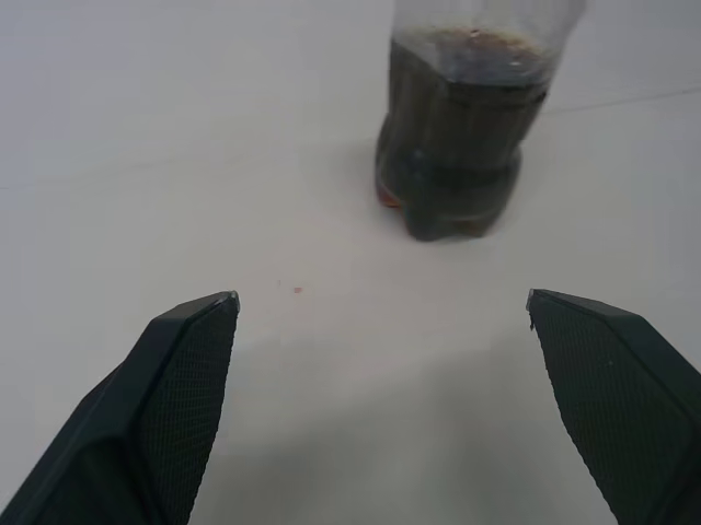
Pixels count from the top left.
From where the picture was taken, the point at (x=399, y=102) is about 156mm away.
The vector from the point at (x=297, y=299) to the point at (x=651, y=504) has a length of 111mm.
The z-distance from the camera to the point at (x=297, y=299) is 152mm.
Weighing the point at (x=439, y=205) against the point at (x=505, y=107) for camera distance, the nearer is the point at (x=505, y=107).
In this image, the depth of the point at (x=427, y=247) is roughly 178mm.
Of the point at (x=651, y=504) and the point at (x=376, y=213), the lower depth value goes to the point at (x=651, y=504).
